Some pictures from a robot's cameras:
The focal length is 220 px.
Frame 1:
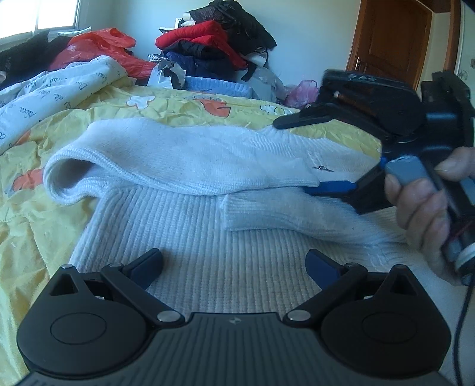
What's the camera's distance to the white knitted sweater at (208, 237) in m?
The depth is 0.164 meters.
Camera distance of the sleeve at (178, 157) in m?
0.219 meters or so.
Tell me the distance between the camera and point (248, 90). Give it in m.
Depth: 0.714 meters.
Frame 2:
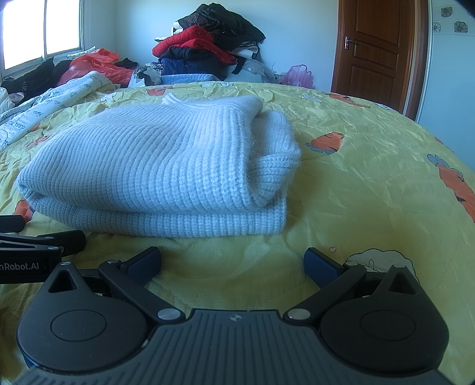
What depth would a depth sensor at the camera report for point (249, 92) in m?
It's about 0.534 meters away.
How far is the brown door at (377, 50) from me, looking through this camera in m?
Looks like 1.553 meters.
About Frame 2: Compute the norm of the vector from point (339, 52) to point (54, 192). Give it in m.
Around 2.484 meters, point to point.
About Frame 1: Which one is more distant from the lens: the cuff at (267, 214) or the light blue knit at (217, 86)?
Farther: the light blue knit
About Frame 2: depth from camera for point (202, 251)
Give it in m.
The camera is 0.145 meters from point (202, 251).
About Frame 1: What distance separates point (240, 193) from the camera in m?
I'd estimate 0.197 meters.
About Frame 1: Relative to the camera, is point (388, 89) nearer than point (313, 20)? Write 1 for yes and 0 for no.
1
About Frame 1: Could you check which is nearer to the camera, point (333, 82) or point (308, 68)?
It looks like point (333, 82) is nearer.
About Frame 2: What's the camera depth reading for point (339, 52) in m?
The depth is 1.707 meters.
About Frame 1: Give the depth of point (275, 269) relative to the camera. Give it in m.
Maybe 0.153 meters.
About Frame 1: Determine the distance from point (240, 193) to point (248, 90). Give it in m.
Just about 0.640 meters.
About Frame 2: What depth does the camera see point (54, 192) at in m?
The depth is 0.136 meters.
